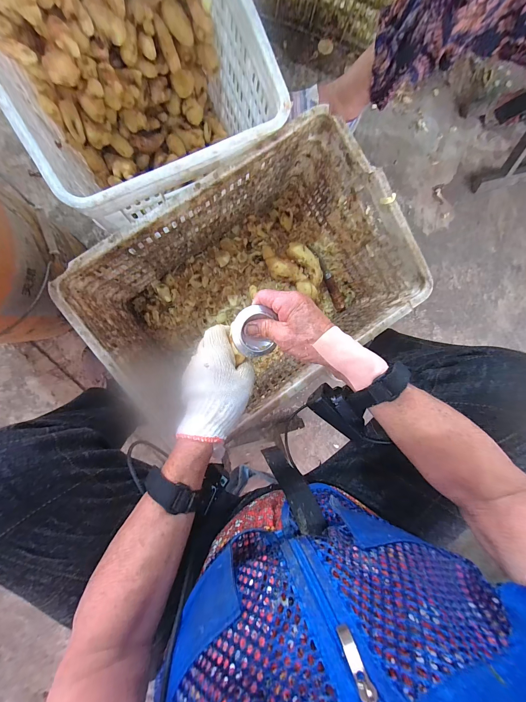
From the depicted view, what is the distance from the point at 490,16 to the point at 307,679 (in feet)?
2.680

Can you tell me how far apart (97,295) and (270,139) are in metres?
0.391

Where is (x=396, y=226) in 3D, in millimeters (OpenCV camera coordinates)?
(223, -209, 455)

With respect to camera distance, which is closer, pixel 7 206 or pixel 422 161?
pixel 7 206

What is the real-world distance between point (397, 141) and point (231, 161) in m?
0.589

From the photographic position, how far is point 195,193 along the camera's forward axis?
1.315ft

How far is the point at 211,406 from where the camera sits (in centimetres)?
29.8

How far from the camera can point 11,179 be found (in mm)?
613

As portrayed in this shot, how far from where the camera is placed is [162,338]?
65.6cm

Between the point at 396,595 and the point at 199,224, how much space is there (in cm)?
55.2

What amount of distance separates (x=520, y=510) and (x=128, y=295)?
699 mm

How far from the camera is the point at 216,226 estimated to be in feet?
1.823

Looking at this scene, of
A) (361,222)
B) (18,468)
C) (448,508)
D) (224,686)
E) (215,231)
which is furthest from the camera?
(215,231)

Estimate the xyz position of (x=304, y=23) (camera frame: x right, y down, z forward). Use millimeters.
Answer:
(100, -790, 655)

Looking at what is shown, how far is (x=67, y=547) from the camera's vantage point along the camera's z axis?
24.8cm

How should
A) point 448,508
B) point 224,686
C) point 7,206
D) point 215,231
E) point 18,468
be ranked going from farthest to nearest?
point 215,231 → point 7,206 → point 448,508 → point 18,468 → point 224,686

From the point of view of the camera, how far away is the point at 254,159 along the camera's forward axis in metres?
0.412

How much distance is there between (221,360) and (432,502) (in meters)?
0.303

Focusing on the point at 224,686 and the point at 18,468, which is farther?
the point at 18,468

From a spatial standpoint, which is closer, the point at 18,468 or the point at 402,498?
the point at 18,468

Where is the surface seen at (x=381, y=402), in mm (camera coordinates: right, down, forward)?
(122, 53, 279)

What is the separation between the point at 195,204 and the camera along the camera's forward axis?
16.66 inches

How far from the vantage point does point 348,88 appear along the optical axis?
0.573 metres
